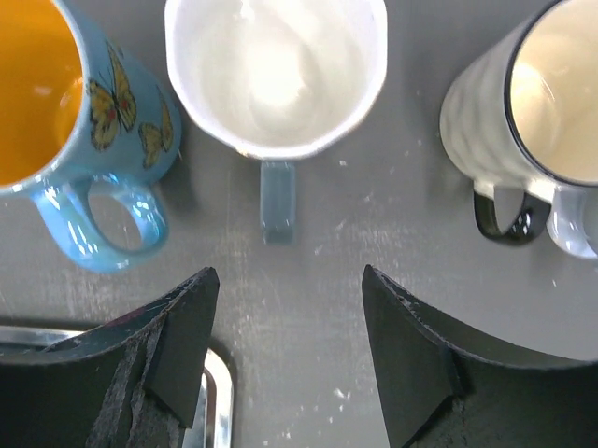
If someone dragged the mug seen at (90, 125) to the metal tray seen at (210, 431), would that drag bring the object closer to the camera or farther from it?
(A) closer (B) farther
B
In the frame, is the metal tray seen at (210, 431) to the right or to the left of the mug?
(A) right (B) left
A
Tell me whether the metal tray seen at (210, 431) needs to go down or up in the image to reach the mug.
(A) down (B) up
B
